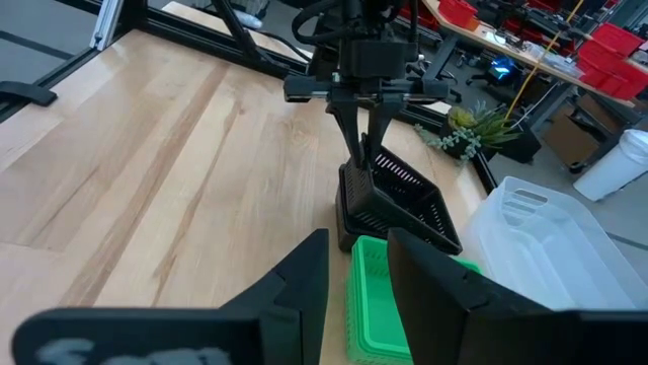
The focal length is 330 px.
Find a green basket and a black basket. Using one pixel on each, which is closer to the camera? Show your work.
Green basket: pixel (377, 313), depth: about 35.8 cm
Black basket: pixel (406, 191), depth: about 46.8 cm
Compare the depths: 35.8 < 46.8
Closer: green basket
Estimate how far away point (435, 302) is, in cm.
7.0
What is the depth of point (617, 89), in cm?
236.6
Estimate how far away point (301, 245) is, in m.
0.090
